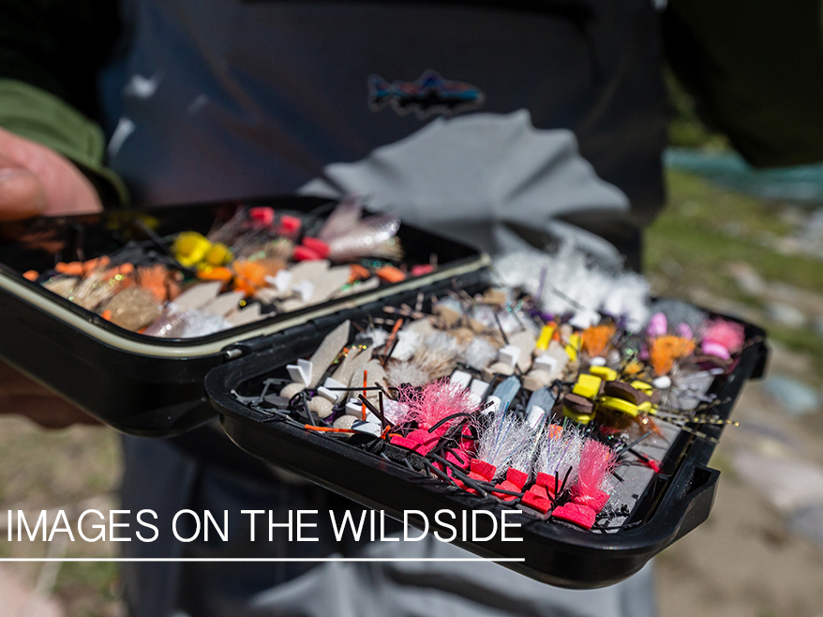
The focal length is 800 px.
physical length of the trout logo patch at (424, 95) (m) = 0.045
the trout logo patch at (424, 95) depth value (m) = 0.310
